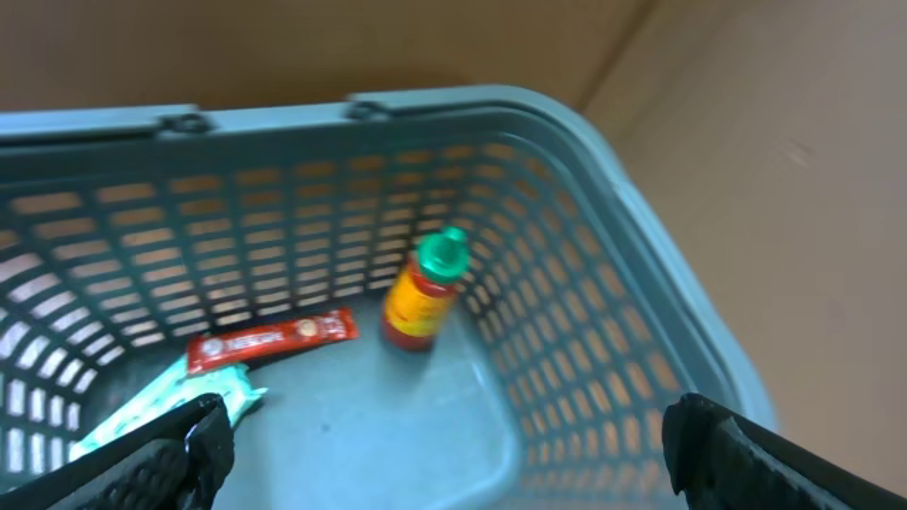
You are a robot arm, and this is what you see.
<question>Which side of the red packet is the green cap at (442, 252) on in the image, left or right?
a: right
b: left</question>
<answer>a</answer>
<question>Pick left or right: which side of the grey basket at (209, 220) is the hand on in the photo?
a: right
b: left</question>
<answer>a</answer>
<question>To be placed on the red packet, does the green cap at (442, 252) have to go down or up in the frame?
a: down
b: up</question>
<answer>a</answer>
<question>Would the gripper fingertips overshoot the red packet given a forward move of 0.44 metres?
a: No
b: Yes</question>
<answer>b</answer>
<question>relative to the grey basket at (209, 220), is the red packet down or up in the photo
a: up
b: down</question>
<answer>b</answer>
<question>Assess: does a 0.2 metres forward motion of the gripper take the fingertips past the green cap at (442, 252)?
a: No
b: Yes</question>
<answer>a</answer>
